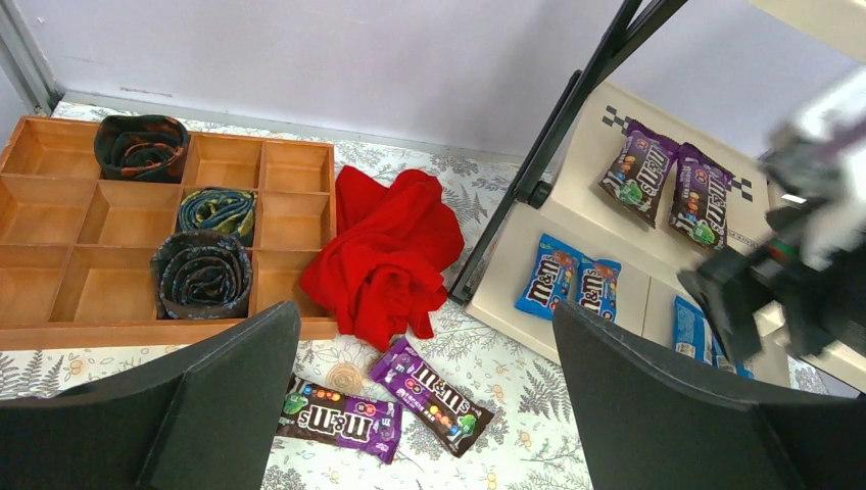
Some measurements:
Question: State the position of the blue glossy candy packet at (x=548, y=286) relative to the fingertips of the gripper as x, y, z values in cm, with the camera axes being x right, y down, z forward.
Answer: (14.8, 2.8, 41.1)

